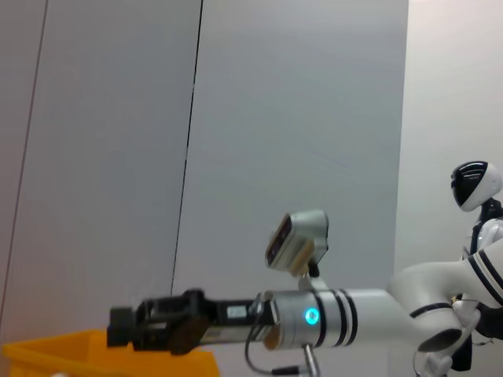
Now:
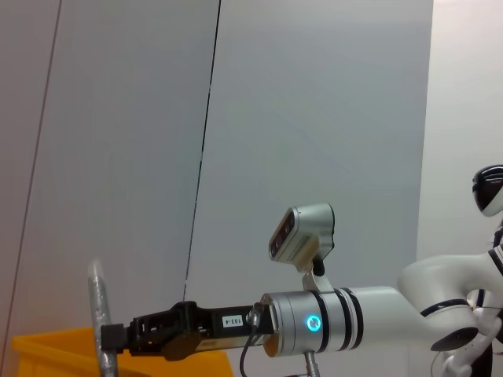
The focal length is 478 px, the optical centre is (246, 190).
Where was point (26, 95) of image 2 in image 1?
[12, 105]
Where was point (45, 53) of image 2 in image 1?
[31, 63]
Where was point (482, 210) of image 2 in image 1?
[461, 205]
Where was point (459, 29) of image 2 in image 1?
[437, 27]
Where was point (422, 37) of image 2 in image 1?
[400, 41]
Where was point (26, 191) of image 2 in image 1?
[13, 199]
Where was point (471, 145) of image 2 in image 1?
[449, 141]
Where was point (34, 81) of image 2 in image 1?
[20, 90]
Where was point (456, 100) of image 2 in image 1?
[434, 97]
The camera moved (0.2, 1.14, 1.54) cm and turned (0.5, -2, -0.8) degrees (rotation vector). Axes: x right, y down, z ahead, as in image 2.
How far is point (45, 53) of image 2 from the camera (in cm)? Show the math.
In image 1: (31, 63)
Lens distortion: small
Corrected for the turn = (31, 63) rotated by (-0.5, 2, 0.8) degrees = (53, 66)
Disparity in y = 66 - 53 = 13 px
Pixels from centre = 66 - 190 = -124 px
Depth = (focal length * move down - pixels from centre * move ahead) / disparity = (478 * 1.14 - (-124) * 1.54) / 13 = (544.92 - (-190.96)) / 13 = 735.88 / 13 = 56.6 cm
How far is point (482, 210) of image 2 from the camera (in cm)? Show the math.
In image 1: (461, 205)
Lens distortion: small
Corrected for the turn = (461, 205) rotated by (-0.5, 2, 0.8) degrees = (481, 213)
Disparity in y = 213 - 210 = 3 px, too small to triangulate
Depth ≈ 197.5 cm
